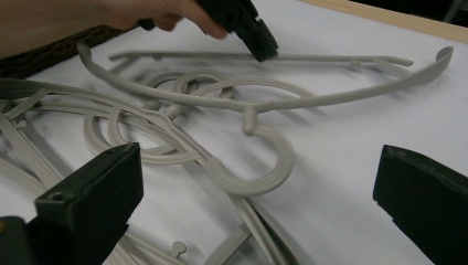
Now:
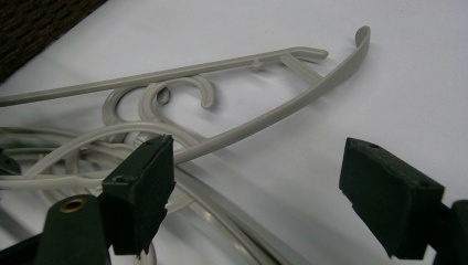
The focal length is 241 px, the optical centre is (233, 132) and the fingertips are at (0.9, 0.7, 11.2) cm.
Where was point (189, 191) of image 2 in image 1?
[200, 150]
